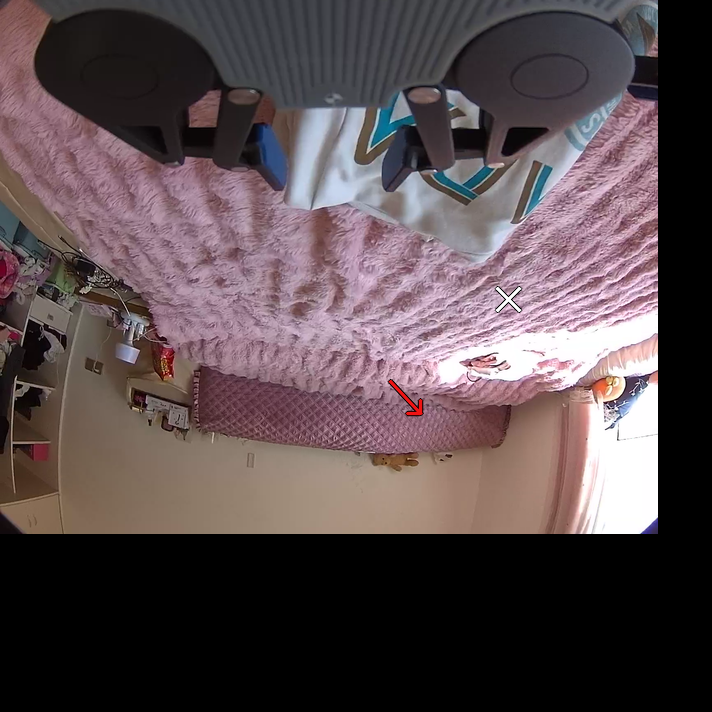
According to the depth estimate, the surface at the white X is 21.2 inches from the camera.
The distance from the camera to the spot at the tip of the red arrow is 63.7 inches.
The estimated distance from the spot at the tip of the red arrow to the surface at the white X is 54.4 inches.
